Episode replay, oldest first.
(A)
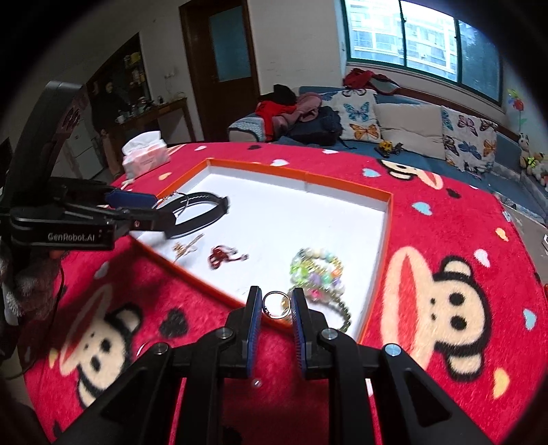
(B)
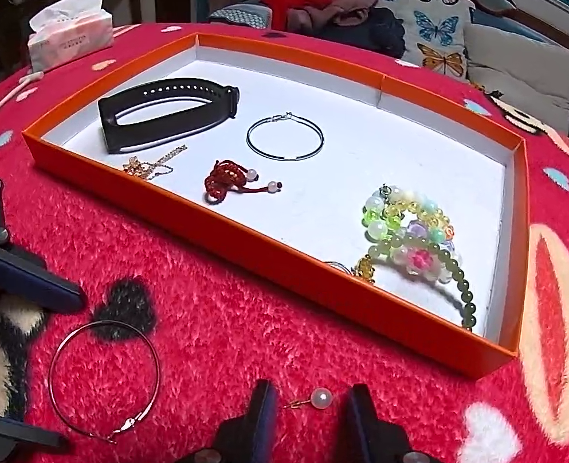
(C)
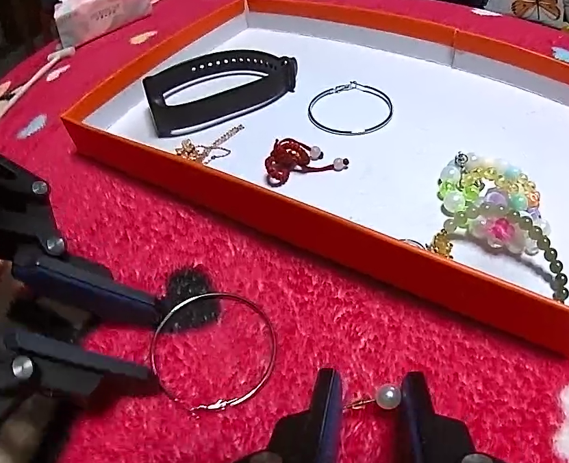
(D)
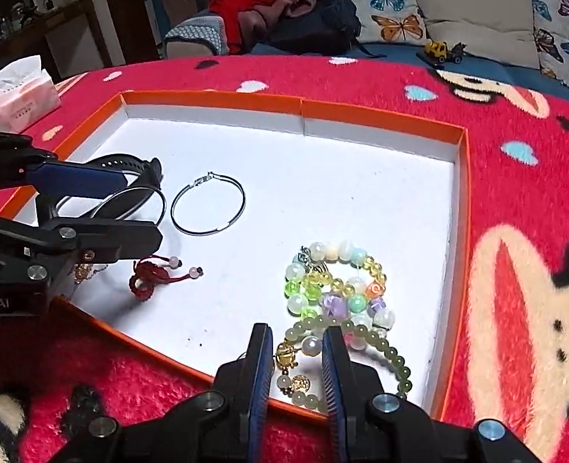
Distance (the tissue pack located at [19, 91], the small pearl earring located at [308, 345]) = 49 centimetres.
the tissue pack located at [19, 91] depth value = 35 centimetres.
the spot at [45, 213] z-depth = 20 centimetres.
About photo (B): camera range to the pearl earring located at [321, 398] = 12 centimetres.
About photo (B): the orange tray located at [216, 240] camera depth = 15 centimetres.
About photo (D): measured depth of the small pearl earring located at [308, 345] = 14 centimetres.
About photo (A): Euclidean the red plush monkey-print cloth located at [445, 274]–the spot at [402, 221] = 9 centimetres.
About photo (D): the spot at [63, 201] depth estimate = 24 centimetres.
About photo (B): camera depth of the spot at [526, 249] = 14 centimetres.
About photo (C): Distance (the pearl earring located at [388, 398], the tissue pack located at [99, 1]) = 51 centimetres.
